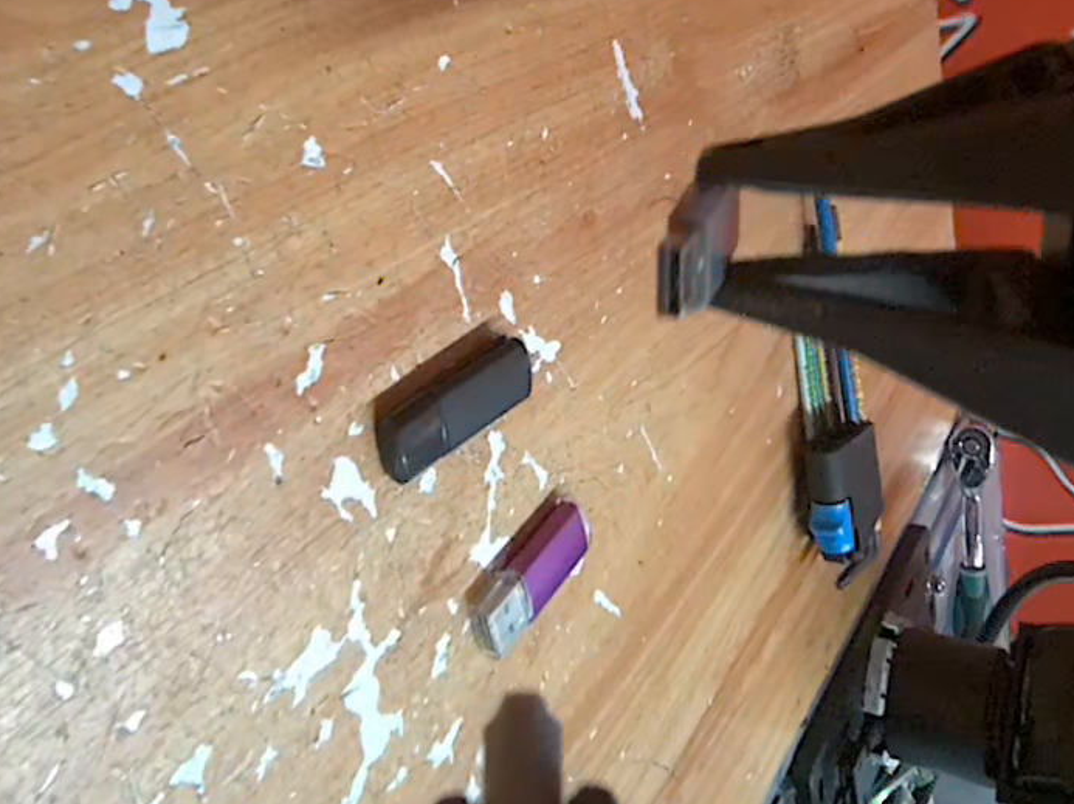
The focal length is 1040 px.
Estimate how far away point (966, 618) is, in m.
0.69
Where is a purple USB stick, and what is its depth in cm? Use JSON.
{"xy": [540, 561], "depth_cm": 29.5}
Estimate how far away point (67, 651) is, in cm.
18.7
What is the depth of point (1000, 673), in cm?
51.9
